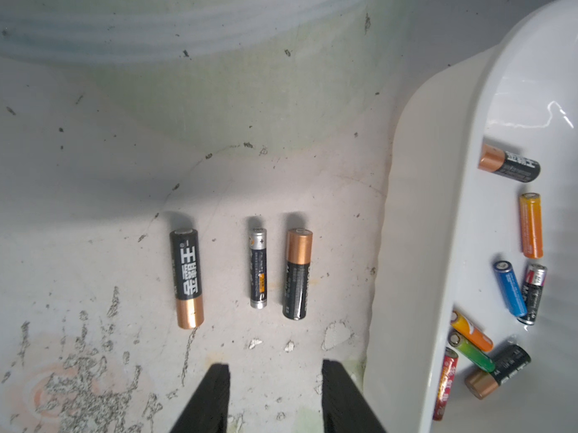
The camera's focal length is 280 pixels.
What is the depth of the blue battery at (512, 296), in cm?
20.4
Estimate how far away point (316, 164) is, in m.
0.160
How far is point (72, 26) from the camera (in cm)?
12.3
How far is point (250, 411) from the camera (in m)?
0.182
